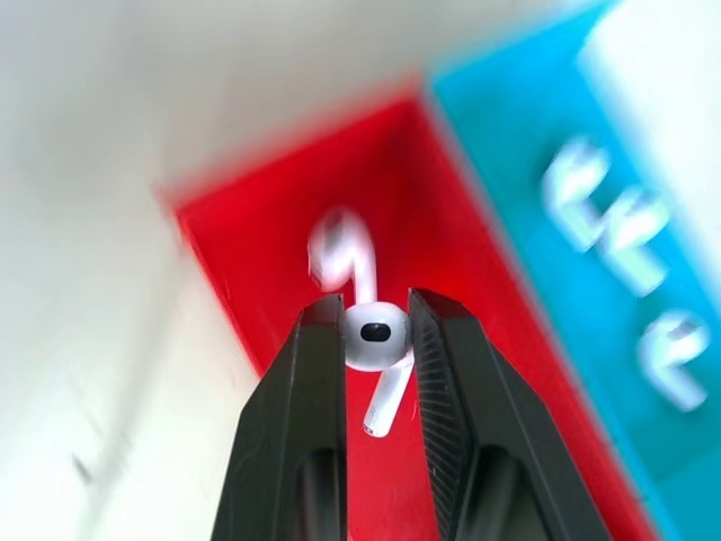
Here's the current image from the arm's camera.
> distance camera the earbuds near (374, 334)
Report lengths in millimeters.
96 millimeters
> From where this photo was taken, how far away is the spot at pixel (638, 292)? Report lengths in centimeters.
16.8 centimeters
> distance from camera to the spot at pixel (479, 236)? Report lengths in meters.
0.141 meters
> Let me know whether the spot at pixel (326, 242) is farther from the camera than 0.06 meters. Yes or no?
yes
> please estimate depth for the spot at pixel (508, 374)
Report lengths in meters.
0.069 meters
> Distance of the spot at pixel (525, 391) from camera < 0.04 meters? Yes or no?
no
